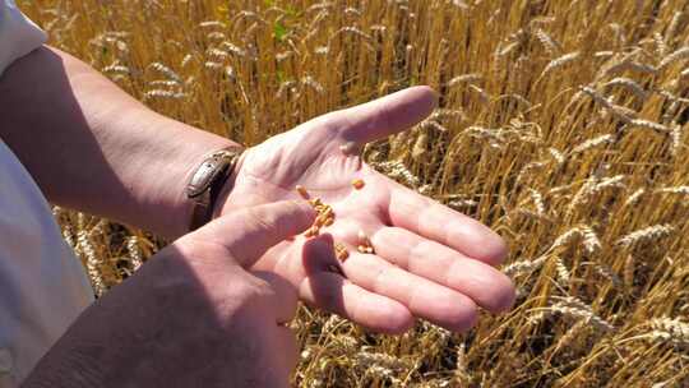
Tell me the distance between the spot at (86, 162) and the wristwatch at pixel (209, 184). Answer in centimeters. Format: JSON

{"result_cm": 8.5}

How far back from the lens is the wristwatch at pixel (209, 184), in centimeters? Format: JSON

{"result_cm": 69.0}

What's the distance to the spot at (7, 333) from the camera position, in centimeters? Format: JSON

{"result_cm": 56.4}

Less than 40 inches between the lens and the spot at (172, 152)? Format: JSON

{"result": true}

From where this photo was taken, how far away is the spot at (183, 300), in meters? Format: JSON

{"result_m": 0.537}

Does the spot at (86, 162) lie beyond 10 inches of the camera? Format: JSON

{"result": true}

